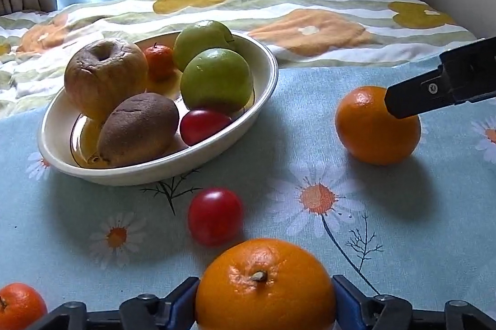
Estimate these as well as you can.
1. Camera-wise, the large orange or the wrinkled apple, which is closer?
the large orange
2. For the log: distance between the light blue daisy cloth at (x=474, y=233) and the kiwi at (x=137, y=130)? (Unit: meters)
0.225m
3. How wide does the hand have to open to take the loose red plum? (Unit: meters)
0.031m
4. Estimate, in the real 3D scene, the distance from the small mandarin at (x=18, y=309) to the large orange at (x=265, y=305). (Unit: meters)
0.140m
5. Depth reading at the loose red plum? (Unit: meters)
0.177m
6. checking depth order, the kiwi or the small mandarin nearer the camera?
the small mandarin
